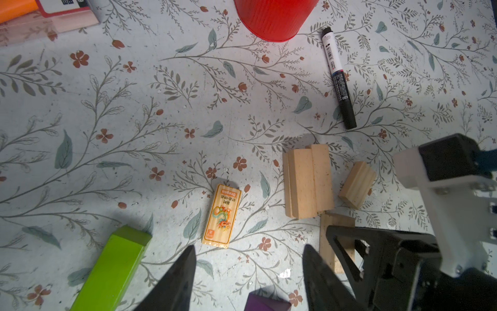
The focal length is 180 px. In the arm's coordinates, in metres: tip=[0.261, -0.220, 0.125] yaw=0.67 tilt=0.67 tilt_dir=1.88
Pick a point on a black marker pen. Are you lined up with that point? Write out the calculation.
Black marker pen: at (327, 36)
Spot straight below the gripper: (222, 221)
Gap right in the image ≈ 0.150 m
Gap up in the image ≈ 0.240 m
Image right, in the arm's axes = (cos(yaw), sin(yaw)) = (cos(0.67), sin(0.67)) = (0.784, 0.621)
Image up, in the arm's axes = (-sin(yaw), cos(yaw)) = (-0.621, 0.784)
Move = gap right · image right + gap up · image up = 0.150 · (0.784, 0.621) + 0.240 · (-0.621, 0.784) = (-0.031, 0.281) m
Goal = tip + move = (0.261, -0.220) + (-0.031, 0.281) = (0.230, 0.061) m
Distance to move = √((-0.031)² + 0.281²) = 0.283 m
Lined up (within 0.02 m)? 0.283 ≥ 0.02, so no
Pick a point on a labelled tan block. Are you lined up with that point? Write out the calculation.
Labelled tan block: at (361, 177)
Spot straight below the gripper: (222, 221)
Gap right in the image ≈ 0.195 m
Gap up in the image ≈ 0.045 m
Image right, in the arm's axes = (cos(yaw), sin(yaw)) = (cos(0.67), sin(0.67)) = (0.784, 0.621)
Image up, in the arm's axes = (-sin(yaw), cos(yaw)) = (-0.621, 0.784)
Move = gap right · image right + gap up · image up = 0.195 · (0.784, 0.621) + 0.045 · (-0.621, 0.784) = (0.125, 0.156) m
Goal = tip + move = (0.261, -0.220) + (0.125, 0.156) = (0.386, -0.064) m
Distance to move = √(0.125² + 0.156²) = 0.200 m
Lined up (within 0.02 m)? 0.200 ≥ 0.02, so no
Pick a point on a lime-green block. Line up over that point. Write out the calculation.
Lime-green block: at (102, 292)
Spot straight below the gripper: (222, 221)
Gap right in the image ≈ -0.099 m
Gap up in the image ≈ -0.045 m
Image right, in the arm's axes = (cos(yaw), sin(yaw)) = (cos(0.67), sin(0.67)) = (0.784, 0.621)
Image up, in the arm's axes = (-sin(yaw), cos(yaw)) = (-0.621, 0.784)
Move = gap right · image right + gap up · image up = -0.099 · (0.784, 0.621) + (-0.045) · (-0.621, 0.784) = (-0.050, -0.097) m
Goal = tip + move = (0.261, -0.220) + (-0.050, -0.097) = (0.211, -0.317) m
Distance to move = √((-0.050)² + (-0.097)²) = 0.109 m
Already lined up (within 0.02 m)? 0.109 ≥ 0.02, so no
